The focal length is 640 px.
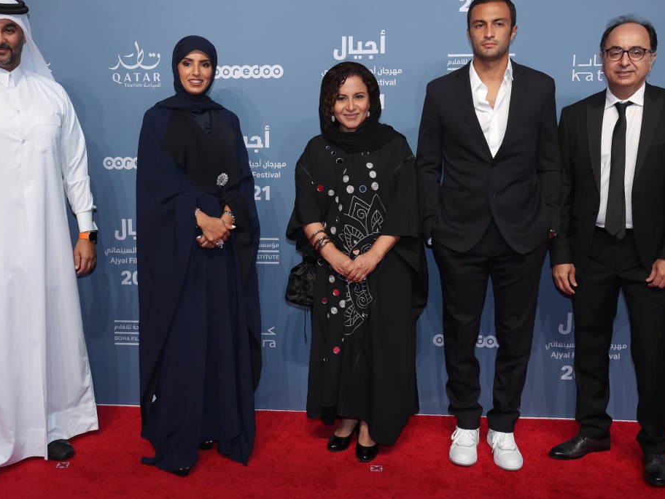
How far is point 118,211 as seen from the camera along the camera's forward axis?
3631 millimetres

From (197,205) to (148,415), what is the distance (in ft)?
3.65

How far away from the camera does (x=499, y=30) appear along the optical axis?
286 cm

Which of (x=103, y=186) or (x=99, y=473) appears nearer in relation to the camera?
(x=99, y=473)

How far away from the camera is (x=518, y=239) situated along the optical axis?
2.97m

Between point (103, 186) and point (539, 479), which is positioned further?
point (103, 186)

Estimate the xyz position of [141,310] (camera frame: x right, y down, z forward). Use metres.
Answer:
(-0.93, 0.30, 3.11)

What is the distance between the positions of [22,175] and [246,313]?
1.27m

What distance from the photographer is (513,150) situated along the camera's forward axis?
292 cm

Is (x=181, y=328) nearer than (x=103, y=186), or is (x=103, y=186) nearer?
(x=181, y=328)

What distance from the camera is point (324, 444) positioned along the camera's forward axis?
3387 millimetres

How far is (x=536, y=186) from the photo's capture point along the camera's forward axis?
301cm

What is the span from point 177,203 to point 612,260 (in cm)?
205

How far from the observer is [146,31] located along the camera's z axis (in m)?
3.44

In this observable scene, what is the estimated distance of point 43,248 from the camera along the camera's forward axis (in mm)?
3043

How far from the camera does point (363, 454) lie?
126 inches

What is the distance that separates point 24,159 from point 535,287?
2.51 metres

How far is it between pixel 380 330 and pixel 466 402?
23.3 inches

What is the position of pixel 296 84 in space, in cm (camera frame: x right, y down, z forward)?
(-20, -89, 346)

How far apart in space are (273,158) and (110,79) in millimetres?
1014

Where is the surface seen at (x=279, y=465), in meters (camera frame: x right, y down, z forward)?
(-0.26, 1.06, 3.17)
